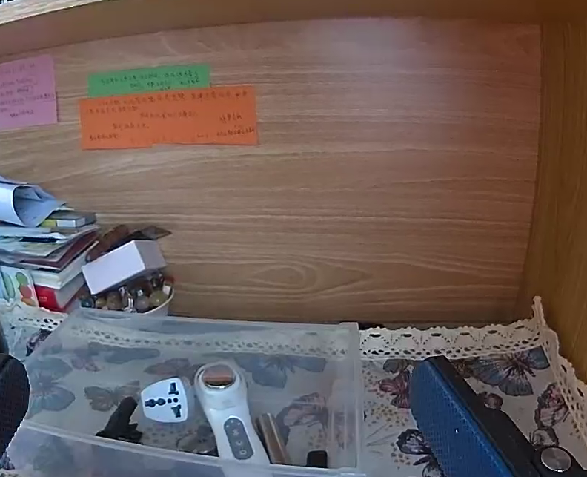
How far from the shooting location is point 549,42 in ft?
1.281

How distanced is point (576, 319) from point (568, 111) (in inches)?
7.54

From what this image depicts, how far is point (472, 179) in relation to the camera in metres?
0.471

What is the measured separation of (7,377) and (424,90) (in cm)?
44.9

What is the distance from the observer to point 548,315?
423mm

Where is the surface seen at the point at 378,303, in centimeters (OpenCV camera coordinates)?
(10.0, 7.5, 52.6)

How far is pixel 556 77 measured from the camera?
390mm

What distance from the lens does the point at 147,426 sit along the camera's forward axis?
1.128ft

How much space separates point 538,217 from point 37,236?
21.04 inches

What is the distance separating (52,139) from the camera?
19.06 inches

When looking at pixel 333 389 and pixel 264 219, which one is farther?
pixel 264 219

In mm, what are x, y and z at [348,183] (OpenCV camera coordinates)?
(59, -58, 484)

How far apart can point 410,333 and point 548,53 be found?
1.067 ft

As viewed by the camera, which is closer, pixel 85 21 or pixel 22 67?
pixel 85 21

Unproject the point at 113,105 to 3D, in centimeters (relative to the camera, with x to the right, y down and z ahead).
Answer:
(-19.6, -14.9, 46.7)

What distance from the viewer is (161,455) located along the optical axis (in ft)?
0.764

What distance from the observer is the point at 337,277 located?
1.706 feet

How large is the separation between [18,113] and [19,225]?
0.151 meters

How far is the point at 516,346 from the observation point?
42.2cm

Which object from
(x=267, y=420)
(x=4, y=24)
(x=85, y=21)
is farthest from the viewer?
(x=267, y=420)

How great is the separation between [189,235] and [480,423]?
1.513 feet

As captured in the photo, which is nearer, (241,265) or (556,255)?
(556,255)

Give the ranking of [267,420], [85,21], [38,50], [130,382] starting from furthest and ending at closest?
[38,50]
[130,382]
[267,420]
[85,21]
